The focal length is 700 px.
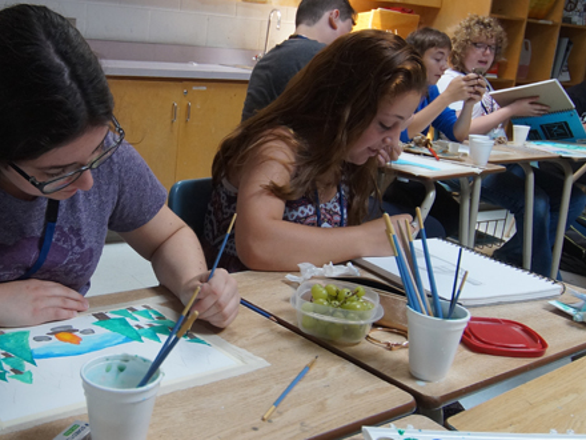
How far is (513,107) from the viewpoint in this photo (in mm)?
3572

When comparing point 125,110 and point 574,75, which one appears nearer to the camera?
point 125,110

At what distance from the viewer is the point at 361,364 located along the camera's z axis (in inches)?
38.1

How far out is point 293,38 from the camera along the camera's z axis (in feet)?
9.88

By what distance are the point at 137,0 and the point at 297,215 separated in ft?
9.46

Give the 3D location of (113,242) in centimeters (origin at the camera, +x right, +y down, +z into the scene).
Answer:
(-95, 12, 363)

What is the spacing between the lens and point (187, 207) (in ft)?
5.47

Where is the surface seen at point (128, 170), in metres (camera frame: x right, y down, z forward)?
(-0.29, -0.09, 1.20)

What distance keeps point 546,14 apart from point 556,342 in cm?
473

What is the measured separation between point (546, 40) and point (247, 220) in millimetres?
4616

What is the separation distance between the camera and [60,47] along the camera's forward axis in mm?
854

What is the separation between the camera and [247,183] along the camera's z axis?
1464 mm

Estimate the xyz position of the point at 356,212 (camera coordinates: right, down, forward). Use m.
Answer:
(0.15, -0.02, 1.73)

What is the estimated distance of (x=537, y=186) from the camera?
12.2ft

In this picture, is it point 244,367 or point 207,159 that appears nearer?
point 244,367

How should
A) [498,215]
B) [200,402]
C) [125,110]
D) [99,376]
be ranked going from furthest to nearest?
[498,215]
[125,110]
[200,402]
[99,376]

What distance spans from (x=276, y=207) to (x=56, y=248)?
490 millimetres

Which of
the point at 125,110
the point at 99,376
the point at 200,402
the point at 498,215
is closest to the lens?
the point at 99,376

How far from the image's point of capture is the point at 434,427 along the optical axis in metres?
0.82

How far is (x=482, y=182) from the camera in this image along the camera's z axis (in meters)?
3.76

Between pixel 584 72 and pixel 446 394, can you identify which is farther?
pixel 584 72

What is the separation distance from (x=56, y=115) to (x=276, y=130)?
30.6 inches

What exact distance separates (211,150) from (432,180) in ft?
5.45
